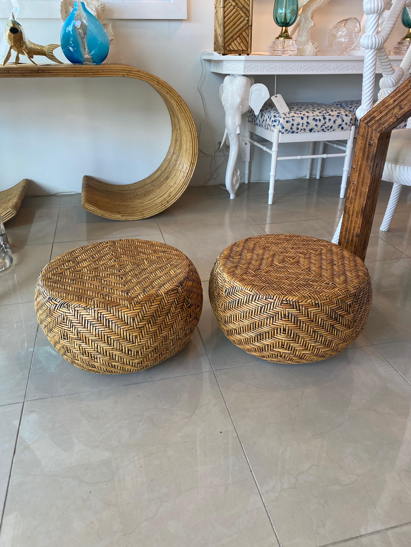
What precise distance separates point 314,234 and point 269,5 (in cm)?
158

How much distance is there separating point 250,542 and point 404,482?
400mm

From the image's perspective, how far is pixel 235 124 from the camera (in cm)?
258

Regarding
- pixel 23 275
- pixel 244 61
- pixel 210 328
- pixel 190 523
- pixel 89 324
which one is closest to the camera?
pixel 190 523

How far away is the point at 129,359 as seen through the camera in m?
1.21

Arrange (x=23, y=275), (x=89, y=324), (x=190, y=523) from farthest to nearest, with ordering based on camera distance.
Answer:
(x=23, y=275) → (x=89, y=324) → (x=190, y=523)

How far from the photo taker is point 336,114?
2553 mm

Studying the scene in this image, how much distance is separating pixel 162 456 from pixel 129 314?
1.24 feet

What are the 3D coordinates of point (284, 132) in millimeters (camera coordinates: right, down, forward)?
(472, -838, 2500)

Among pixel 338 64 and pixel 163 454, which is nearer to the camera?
pixel 163 454

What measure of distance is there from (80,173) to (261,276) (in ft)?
6.73

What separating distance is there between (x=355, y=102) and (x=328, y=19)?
22.6 inches

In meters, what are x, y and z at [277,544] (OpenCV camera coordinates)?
(0.15, 0.57, 0.88)

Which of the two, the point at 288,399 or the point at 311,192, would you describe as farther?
the point at 311,192

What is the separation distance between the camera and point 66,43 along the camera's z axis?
2072 mm

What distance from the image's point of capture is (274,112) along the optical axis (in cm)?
254

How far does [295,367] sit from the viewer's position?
4.46 ft

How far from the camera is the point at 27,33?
2428mm

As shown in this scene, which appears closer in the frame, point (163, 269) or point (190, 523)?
point (190, 523)

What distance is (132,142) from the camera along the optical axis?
9.45 ft

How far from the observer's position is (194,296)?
132 cm

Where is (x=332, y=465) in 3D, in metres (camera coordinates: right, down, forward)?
(0.32, 0.48, 1.05)

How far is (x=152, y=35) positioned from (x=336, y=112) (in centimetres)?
122
